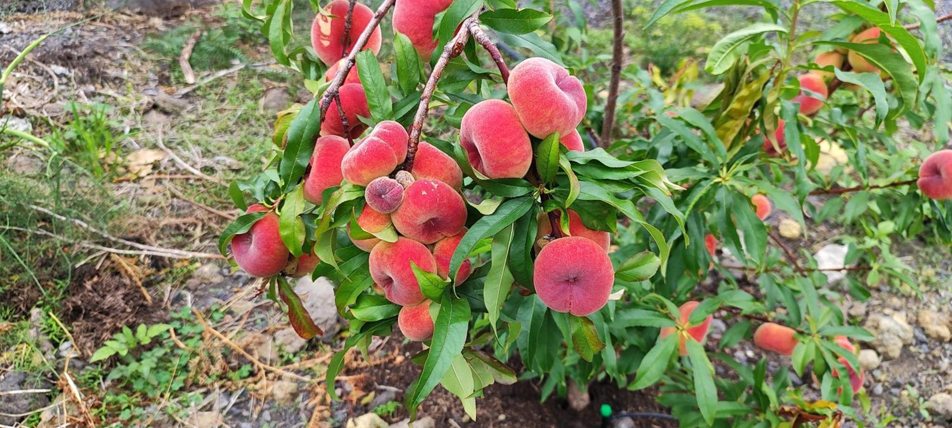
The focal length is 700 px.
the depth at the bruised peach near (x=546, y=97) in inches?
20.8 inches.
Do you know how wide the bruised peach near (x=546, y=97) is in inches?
2.5 inches.
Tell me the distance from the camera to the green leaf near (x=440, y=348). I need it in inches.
21.0 inches.
